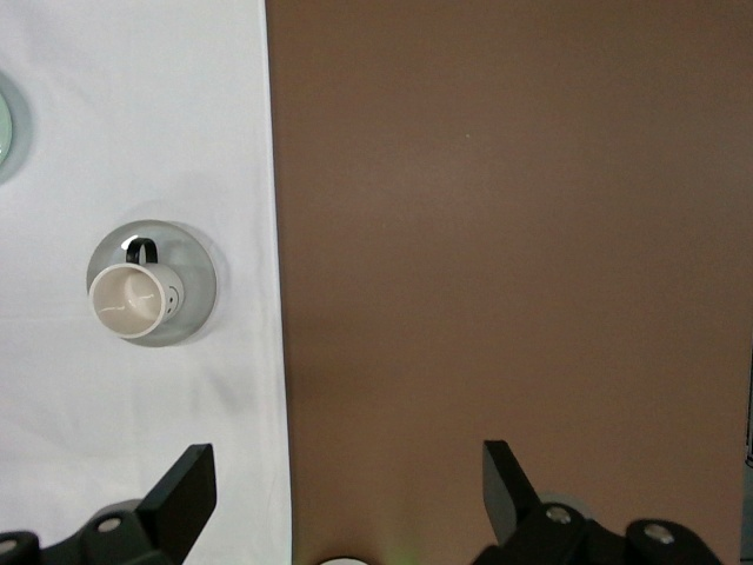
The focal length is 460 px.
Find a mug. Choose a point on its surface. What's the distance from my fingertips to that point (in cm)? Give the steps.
Where the fingertips would meet: at (349, 450), depth ~ 16.4 cm
Mug: at (134, 297), depth ~ 66.1 cm
Forward = object depth - fingertip depth = 66.1 - 16.4 = 49.7 cm
Right of the fingertips ~ -34.7 cm
Down from the fingertips ~ -4.1 cm
Distance = sqrt(forward**2 + right**2 + down**2) = sqrt(49.7**2 + (-34.7)**2 + (-4.1)**2) = 60.8 cm
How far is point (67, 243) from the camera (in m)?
0.65
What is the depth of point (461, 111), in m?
0.66
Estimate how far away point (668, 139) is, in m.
0.67
